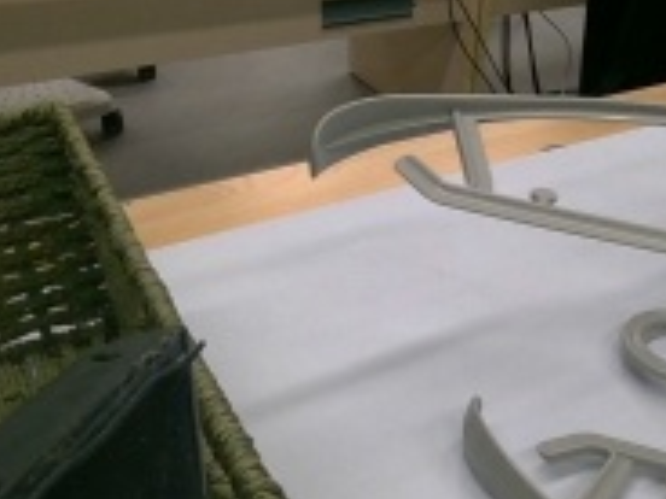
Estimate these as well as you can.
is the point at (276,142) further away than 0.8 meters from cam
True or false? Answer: True.
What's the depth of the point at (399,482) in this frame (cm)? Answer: The range from the camera to the point at (399,482) is 31.9 centimeters.
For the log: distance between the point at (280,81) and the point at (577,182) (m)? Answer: The 3D distance between the point at (280,81) and the point at (577,182) comes to 1.810 meters.
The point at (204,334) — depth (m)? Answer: The point at (204,334) is at a depth of 0.405 meters.
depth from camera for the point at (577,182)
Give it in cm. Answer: Relative to the camera, the point at (577,182) sits at a depth of 53.5 centimeters.
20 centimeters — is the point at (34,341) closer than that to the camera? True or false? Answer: False.
